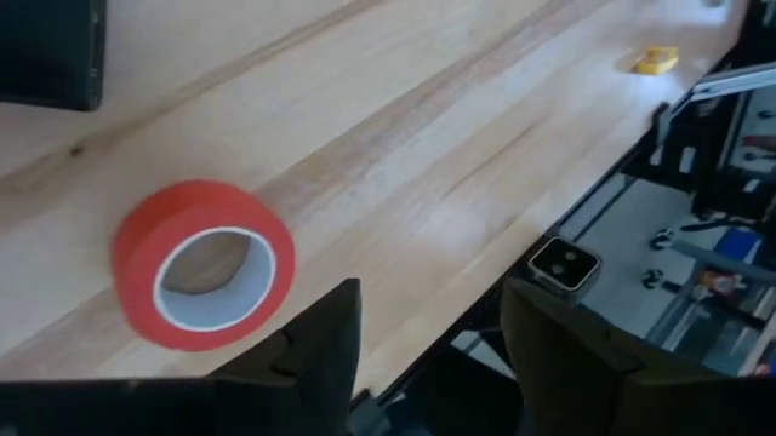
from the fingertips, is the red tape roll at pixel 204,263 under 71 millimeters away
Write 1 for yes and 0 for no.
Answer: 0
